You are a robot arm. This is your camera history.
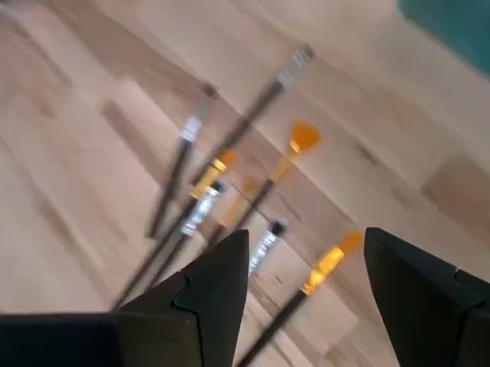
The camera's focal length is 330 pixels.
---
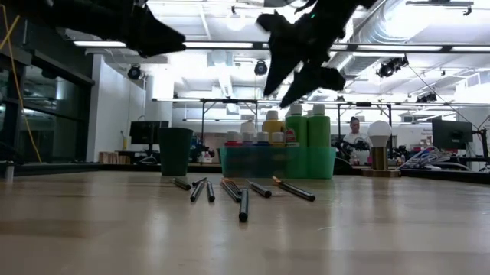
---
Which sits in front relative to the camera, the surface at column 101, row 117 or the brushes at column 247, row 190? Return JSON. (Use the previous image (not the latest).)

{"value": "brushes at column 247, row 190"}

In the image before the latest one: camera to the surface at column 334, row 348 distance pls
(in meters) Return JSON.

{"value_m": 0.210}

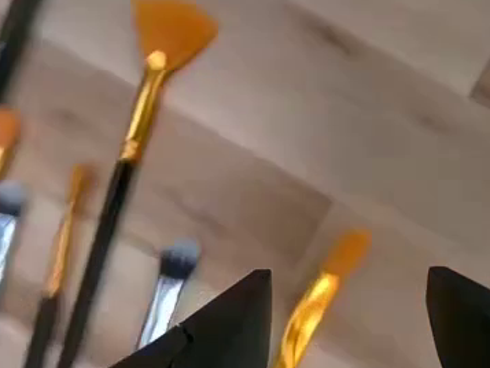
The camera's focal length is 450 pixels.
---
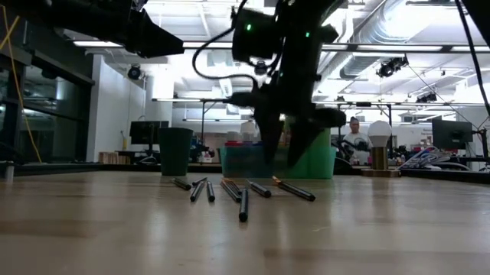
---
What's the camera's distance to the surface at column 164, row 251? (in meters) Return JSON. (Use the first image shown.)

{"value_m": 0.266}

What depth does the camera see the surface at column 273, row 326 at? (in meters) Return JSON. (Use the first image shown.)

{"value_m": 0.226}

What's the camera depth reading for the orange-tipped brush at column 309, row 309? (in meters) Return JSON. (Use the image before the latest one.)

{"value_m": 0.130}

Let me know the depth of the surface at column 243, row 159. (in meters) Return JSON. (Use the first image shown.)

{"value_m": 0.255}

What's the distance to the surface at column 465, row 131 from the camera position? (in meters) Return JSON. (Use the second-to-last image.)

{"value_m": 0.120}

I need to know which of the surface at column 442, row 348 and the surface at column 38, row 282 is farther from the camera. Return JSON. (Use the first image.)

{"value": "surface at column 38, row 282"}

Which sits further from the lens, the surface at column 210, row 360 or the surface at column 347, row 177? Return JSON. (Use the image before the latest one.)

{"value": "surface at column 347, row 177"}

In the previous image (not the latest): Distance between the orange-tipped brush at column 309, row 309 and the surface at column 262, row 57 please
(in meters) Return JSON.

{"value_m": 0.076}

